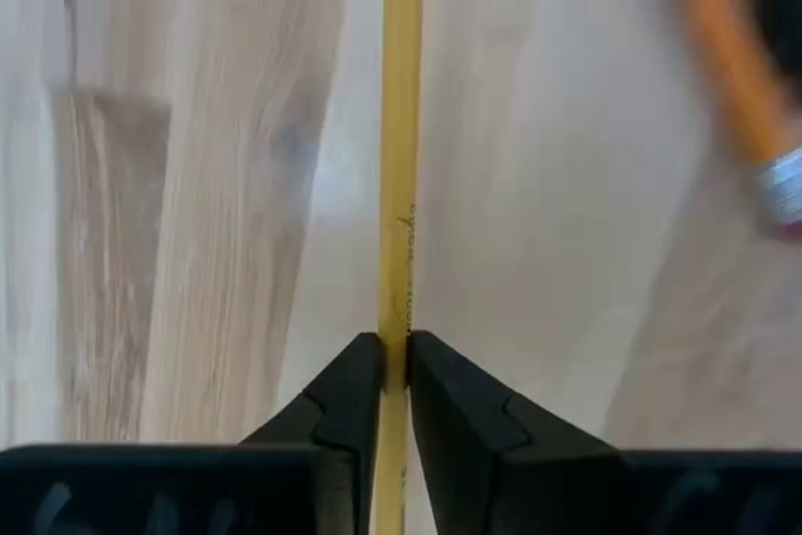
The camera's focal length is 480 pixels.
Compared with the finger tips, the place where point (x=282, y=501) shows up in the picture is lower.
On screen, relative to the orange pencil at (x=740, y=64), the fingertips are lower.
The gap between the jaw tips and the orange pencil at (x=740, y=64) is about 9.3 cm.
